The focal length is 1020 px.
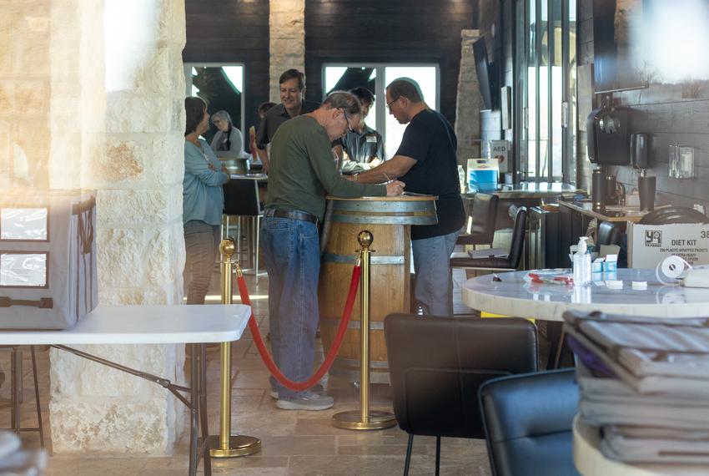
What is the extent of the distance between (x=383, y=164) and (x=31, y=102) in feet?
6.75

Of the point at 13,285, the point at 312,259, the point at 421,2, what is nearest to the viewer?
the point at 13,285

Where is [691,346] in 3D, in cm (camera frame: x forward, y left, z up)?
(146, -48, -15)

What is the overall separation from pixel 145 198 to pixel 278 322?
3.96ft

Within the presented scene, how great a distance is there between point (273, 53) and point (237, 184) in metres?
5.93

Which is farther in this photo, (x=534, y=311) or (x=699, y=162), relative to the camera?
(x=699, y=162)

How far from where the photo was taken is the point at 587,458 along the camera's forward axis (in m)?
1.45

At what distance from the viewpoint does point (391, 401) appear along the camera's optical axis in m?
5.14

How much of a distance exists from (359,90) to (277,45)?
23.7 feet

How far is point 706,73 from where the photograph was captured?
17.3ft

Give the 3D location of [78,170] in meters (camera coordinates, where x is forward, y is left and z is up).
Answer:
(4.13, 1.11, 0.27)

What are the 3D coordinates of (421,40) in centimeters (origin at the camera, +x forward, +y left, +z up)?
(1538, -101, 297)

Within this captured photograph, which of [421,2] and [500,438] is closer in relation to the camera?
[500,438]

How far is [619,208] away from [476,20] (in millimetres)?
9796

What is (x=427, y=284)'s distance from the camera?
18.0 ft

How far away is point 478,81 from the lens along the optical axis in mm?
14797

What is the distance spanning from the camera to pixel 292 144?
492cm

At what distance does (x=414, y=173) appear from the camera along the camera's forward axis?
558 cm

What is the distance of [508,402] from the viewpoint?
6.96ft

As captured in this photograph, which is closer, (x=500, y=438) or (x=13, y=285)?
(x=500, y=438)

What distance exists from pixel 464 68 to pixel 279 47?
2709 millimetres

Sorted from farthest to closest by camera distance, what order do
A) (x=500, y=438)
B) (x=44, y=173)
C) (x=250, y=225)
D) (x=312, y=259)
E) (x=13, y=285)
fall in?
(x=250, y=225) > (x=312, y=259) > (x=44, y=173) > (x=13, y=285) > (x=500, y=438)

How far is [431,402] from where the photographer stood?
303 cm
